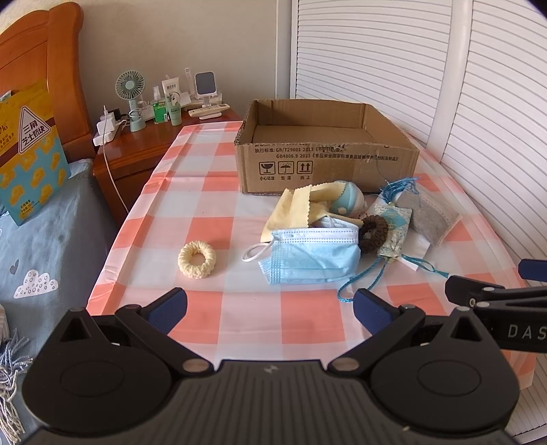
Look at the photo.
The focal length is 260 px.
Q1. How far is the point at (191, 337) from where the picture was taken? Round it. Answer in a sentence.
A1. The distance from the camera to the point at (191, 337) is 21 centimeters.

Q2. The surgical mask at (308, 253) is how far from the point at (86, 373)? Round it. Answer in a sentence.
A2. The real-world distance between the point at (86, 373) and the surgical mask at (308, 253) is approximately 22 centimeters.

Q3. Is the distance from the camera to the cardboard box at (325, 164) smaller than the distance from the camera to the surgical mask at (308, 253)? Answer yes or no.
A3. no

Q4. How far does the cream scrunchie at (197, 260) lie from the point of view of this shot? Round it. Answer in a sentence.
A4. The cream scrunchie at (197, 260) lies at roughly 27 centimeters from the camera.

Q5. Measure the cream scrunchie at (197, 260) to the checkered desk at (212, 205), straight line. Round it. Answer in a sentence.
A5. The checkered desk at (212, 205) lies at a distance from the cream scrunchie at (197, 260) of about 10 centimeters.

